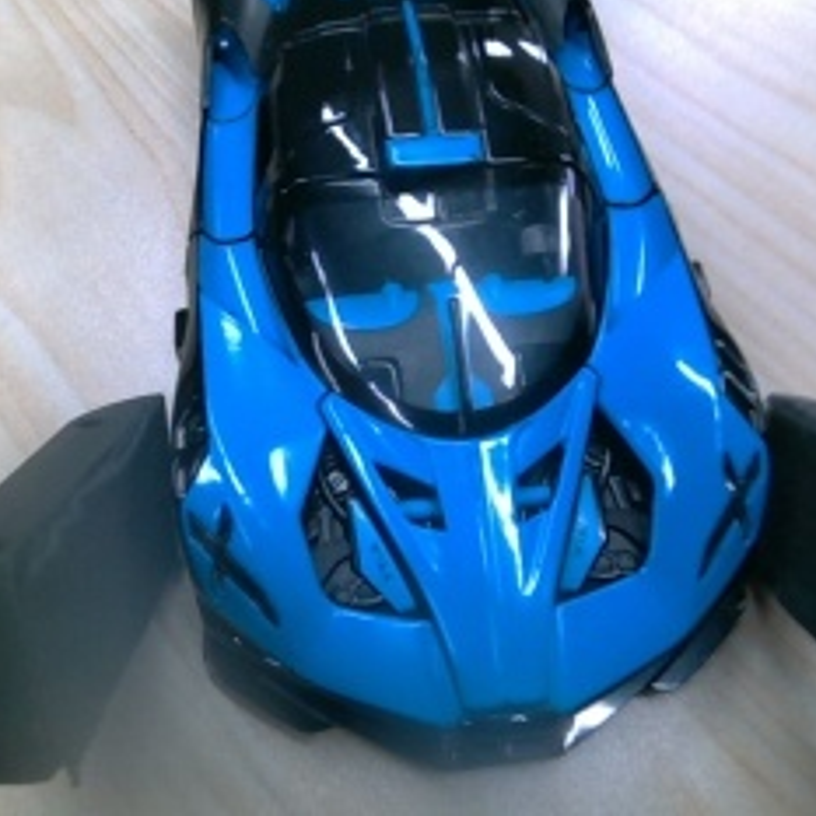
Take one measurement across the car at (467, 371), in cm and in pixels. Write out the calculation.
True size ≈ 5.8 cm
Endpoints: (183, 371), (747, 371)
Size in the image = 747 - 183 = 564 px
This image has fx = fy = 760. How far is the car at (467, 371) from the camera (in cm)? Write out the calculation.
Distance from the camera = focal length × true size / size in the image = 760 × 5.8 / 564 = 7.8 cm
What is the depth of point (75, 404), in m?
0.115
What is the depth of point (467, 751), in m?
0.076
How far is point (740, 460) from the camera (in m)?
0.074
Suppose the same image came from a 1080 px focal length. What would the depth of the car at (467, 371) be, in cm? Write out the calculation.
Distance from the camera = focal length × true size / size in the image = 1080 × 5.8 / 564 = 11.1 cm
